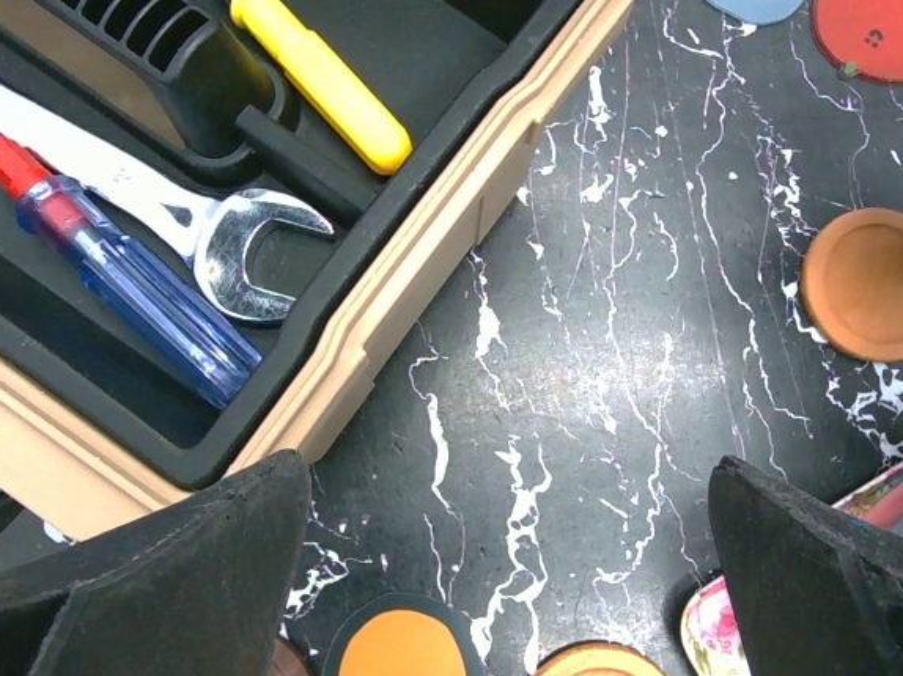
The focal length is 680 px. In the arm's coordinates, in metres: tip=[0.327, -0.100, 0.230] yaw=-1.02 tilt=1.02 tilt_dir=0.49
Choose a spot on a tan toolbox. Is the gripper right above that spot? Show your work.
Tan toolbox: at (46, 455)
Spot straight below the gripper: (475, 474)
Error right in the image ~ -0.120 m
Error up in the image ~ 0.003 m
Image right, in the arm's axes = (cos(yaw), sin(yaw)) = (cos(-1.02), sin(-1.02)) = (0.523, -0.852)
Image up, in the arm's axes = (-sin(yaw), cos(yaw)) = (0.852, 0.523)
Move = error right * image right + error up * image up = -0.120 * (0.523, -0.852) + 0.003 * (0.852, 0.523) = (-0.060, 0.104) m
Goal = tip + move = (0.327, -0.100) + (-0.060, 0.104) = (0.267, 0.004) m
Length of the move = sqrt((-0.060)**2 + 0.104**2) = 0.120 m
Lined up (within 0.02 m)? 0.120 >= 0.02, so no
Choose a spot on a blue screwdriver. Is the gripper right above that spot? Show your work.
Blue screwdriver: at (213, 357)
Spot straight below the gripper: (475, 474)
Error right in the image ~ -0.088 m
Error up in the image ~ 0.035 m
Image right, in the arm's axes = (cos(yaw), sin(yaw)) = (cos(-1.02), sin(-1.02)) = (0.523, -0.852)
Image up, in the arm's axes = (-sin(yaw), cos(yaw)) = (0.852, 0.523)
Move = error right * image right + error up * image up = -0.088 * (0.523, -0.852) + 0.035 * (0.852, 0.523) = (-0.016, 0.093) m
Goal = tip + move = (0.327, -0.100) + (-0.016, 0.093) = (0.311, -0.007) m
Length of the move = sqrt((-0.016)**2 + 0.093**2) = 0.094 m
Lined up (within 0.02 m)? 0.094 >= 0.02, so no
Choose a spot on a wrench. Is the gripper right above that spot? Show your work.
Wrench: at (208, 227)
Spot straight below the gripper: (475, 474)
Error right in the image ~ -0.095 m
Error up in the image ~ 0.082 m
Image right, in the arm's axes = (cos(yaw), sin(yaw)) = (cos(-1.02), sin(-1.02)) = (0.523, -0.852)
Image up, in the arm's axes = (-sin(yaw), cos(yaw)) = (0.852, 0.523)
Move = error right * image right + error up * image up = -0.095 * (0.523, -0.852) + 0.082 * (0.852, 0.523) = (0.020, 0.124) m
Goal = tip + move = (0.327, -0.100) + (0.020, 0.124) = (0.347, 0.024) m
Length of the move = sqrt(0.020**2 + 0.124**2) = 0.126 m
Lined up (within 0.02 m)? 0.126 >= 0.02, so no
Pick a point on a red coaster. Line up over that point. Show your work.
Red coaster: at (884, 38)
Spot straight below the gripper: (475, 474)
Error right in the image ~ 0.246 m
Error up in the image ~ 0.262 m
Image right, in the arm's axes = (cos(yaw), sin(yaw)) = (cos(-1.02), sin(-1.02)) = (0.523, -0.852)
Image up, in the arm's axes = (-sin(yaw), cos(yaw)) = (0.852, 0.523)
Move = error right * image right + error up * image up = 0.246 * (0.523, -0.852) + 0.262 * (0.852, 0.523) = (0.352, -0.073) m
Goal = tip + move = (0.327, -0.100) + (0.352, -0.073) = (0.679, -0.173) m
Length of the move = sqrt(0.352**2 + (-0.073)**2) = 0.359 m
Already lined up (within 0.02 m)? 0.359 >= 0.02, so no
